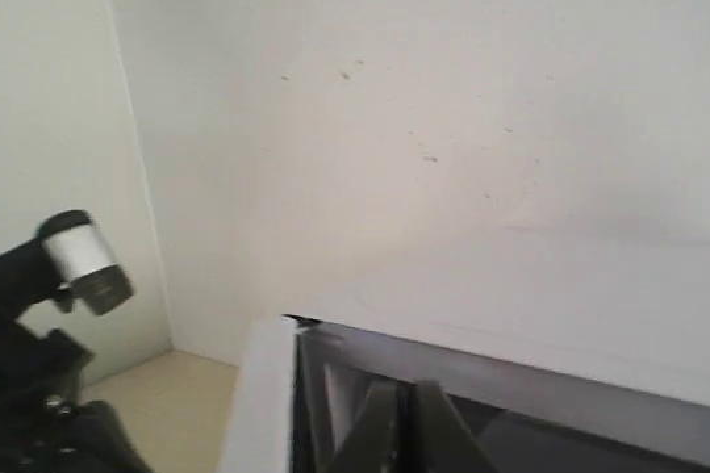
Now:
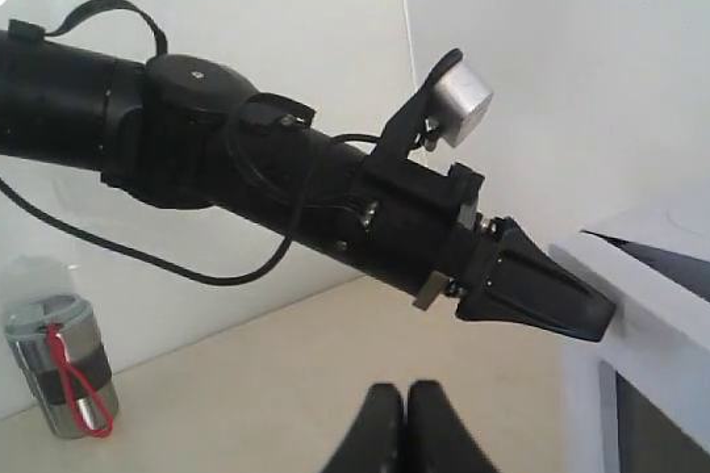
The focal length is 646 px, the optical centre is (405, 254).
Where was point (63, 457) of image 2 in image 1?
out of view
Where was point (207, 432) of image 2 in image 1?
out of view
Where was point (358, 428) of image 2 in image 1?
on the gripper
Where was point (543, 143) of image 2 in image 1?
[274, 241]
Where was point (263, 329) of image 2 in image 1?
out of view
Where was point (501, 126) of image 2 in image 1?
[233, 225]
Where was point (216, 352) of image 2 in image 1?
out of view
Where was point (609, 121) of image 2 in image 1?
[330, 221]
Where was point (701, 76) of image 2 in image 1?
[400, 183]
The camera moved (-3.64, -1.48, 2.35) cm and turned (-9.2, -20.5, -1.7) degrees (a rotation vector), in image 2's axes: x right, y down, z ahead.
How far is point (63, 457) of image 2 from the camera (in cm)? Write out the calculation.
Match in image 1: out of view, so can't triangulate
Depth ≈ 67.8 cm
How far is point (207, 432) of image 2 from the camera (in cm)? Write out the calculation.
Match in image 1: out of view, so can't triangulate
Depth ≈ 68.4 cm
